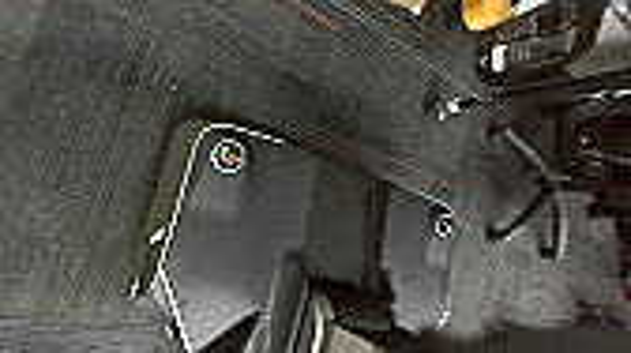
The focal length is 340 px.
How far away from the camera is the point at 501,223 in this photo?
1.387 metres

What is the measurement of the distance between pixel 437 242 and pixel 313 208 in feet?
1.076

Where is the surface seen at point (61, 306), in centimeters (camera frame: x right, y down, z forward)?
(-50.2, 24.3, 67.5)

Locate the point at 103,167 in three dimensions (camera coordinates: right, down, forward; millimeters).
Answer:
(-433, -39, 700)

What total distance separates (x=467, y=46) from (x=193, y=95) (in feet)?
3.231

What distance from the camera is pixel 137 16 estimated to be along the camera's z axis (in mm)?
718

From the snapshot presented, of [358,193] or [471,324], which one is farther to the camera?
[471,324]

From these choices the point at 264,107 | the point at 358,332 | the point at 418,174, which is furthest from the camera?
the point at 418,174

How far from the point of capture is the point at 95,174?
0.694m

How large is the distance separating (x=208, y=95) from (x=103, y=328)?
562 millimetres

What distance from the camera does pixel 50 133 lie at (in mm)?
654

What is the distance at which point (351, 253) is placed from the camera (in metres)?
0.701

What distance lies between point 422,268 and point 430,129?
58.3cm

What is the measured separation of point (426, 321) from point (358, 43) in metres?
0.780

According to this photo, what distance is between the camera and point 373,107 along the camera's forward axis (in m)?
1.043

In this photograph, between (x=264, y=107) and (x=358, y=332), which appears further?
(x=264, y=107)

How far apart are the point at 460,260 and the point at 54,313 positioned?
4.044ft

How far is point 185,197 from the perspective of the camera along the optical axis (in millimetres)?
517

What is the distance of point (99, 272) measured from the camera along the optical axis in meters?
0.705

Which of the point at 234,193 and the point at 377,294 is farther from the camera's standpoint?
the point at 377,294

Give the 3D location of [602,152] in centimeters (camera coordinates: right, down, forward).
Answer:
(86.8, -10.1, 99.4)

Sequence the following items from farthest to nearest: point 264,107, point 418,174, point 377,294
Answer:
point 418,174 → point 264,107 → point 377,294

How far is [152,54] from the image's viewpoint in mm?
735
